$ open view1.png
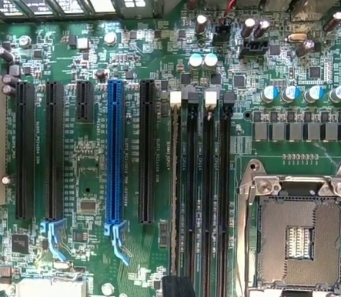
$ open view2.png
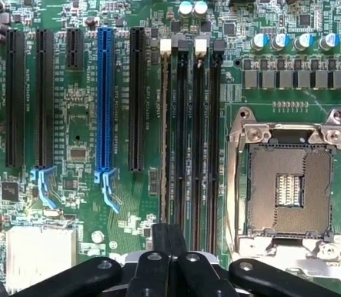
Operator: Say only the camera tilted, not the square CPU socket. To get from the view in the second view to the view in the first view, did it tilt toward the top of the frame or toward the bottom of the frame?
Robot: Toward the top of the frame
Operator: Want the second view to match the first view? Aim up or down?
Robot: Up
